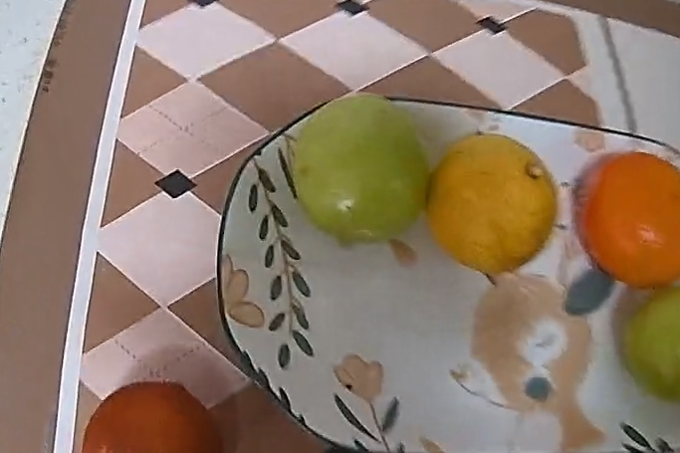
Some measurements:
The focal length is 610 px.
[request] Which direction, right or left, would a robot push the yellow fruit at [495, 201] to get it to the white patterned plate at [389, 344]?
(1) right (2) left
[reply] 2
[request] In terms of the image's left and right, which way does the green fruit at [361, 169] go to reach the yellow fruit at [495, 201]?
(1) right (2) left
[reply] 1
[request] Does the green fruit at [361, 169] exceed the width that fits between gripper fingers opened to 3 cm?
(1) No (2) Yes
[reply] 2
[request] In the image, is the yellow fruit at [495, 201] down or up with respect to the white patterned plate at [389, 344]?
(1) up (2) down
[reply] 1
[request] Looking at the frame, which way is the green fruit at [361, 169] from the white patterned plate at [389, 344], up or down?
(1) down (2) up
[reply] 2
